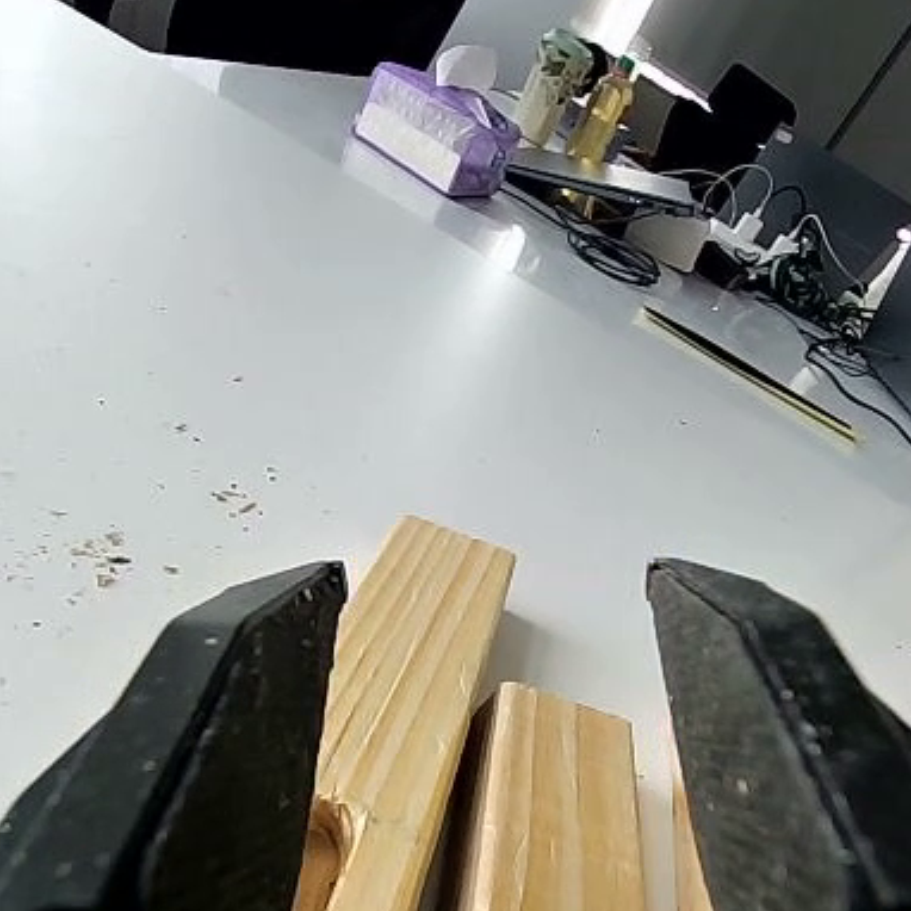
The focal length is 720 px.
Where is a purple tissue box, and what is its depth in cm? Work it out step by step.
Position in the image: (444, 134)
Edges: (366, 104), (505, 161)
Size in pixels = √((505 − 366)² + (161 − 104)²) = 150 px
Actual size ≈ 12.1 cm
Depth = focal length × actual size ÷ size in pixels = 720 × 12.1 ÷ 150 = 58.1 cm
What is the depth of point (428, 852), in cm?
12.2
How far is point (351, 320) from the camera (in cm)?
31.9
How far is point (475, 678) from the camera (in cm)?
15.8
